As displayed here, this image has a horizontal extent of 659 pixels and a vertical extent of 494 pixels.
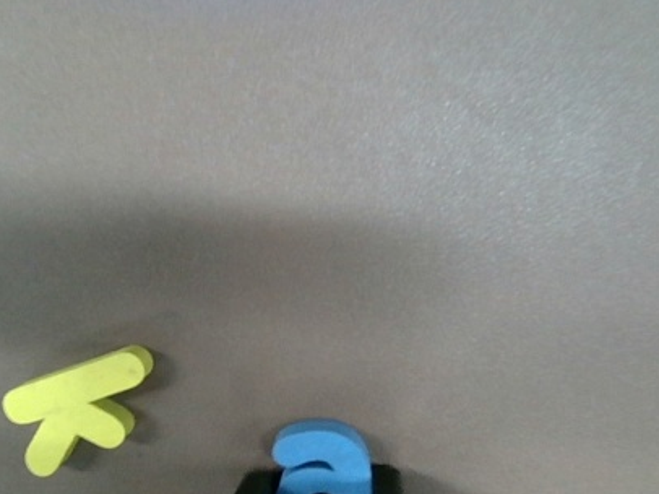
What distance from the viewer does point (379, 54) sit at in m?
0.15

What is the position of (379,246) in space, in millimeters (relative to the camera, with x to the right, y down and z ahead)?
(12, 0, 149)

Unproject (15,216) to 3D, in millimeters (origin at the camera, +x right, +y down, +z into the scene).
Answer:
(-73, -7, 149)

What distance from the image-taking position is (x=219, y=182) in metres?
0.15

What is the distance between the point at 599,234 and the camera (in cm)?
14.8

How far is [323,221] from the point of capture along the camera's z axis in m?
0.15

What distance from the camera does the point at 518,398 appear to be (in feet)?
0.49

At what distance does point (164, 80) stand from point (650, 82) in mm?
113

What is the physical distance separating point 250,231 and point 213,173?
0.052 ft

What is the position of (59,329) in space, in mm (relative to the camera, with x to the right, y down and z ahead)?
(-64, 20, 151)

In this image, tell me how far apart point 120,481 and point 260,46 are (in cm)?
10.9

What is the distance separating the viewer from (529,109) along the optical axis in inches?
5.76

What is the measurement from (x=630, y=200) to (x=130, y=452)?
135mm

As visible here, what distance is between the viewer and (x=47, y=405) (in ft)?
0.47

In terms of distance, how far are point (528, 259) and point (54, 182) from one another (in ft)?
0.37

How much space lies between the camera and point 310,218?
149 mm

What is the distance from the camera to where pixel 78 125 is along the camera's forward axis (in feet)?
0.48

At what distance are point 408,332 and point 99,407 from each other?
0.07 metres
